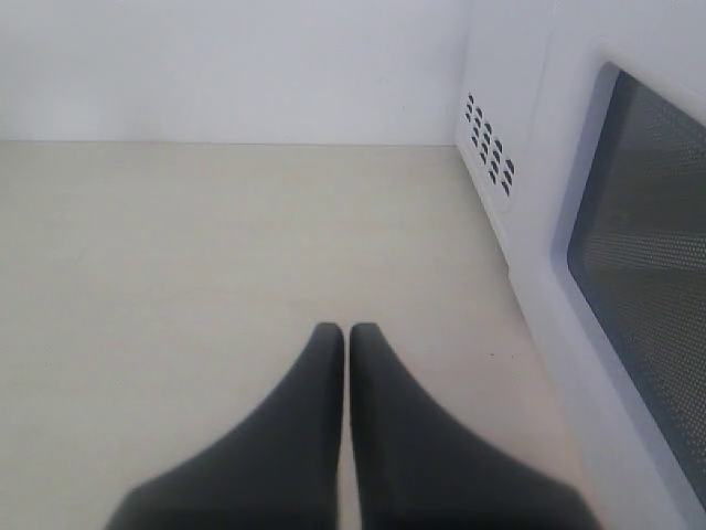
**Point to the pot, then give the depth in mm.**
This photo doesn't show any pot.

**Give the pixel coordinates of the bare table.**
(166, 275)

